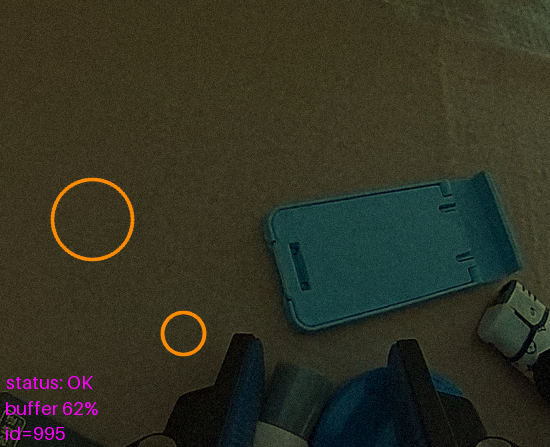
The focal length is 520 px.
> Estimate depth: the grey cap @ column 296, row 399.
Around 117 millimeters
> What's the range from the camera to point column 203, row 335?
Around 133 millimeters
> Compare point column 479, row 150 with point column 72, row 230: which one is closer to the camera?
Point column 72, row 230
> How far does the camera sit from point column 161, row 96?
Around 154 millimeters
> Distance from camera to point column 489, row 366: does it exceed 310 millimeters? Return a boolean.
False
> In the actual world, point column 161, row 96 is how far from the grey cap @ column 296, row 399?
Around 98 millimeters
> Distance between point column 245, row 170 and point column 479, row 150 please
Around 86 millimeters
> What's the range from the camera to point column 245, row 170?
Around 152 millimeters
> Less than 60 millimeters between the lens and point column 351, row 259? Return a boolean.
False
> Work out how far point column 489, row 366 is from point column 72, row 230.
Around 130 millimeters
